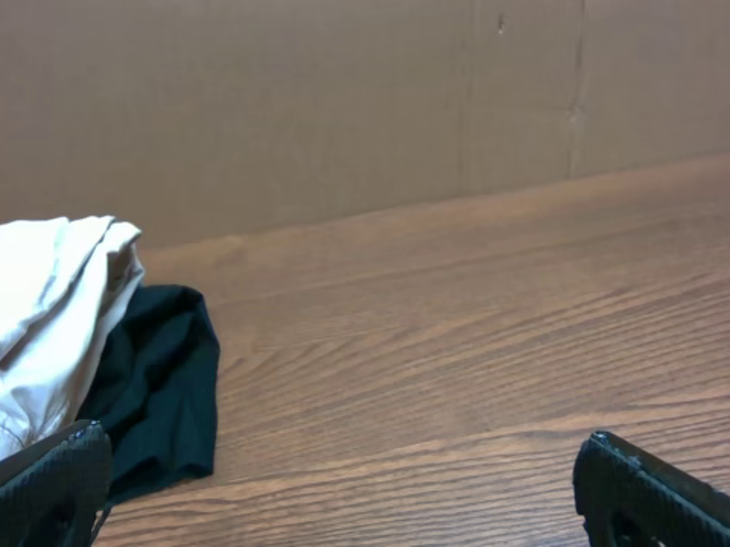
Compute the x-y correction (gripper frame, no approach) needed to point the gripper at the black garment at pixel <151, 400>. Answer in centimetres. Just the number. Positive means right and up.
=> (-13.2, -15.2)
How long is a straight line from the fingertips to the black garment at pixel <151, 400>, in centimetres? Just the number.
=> 27.7
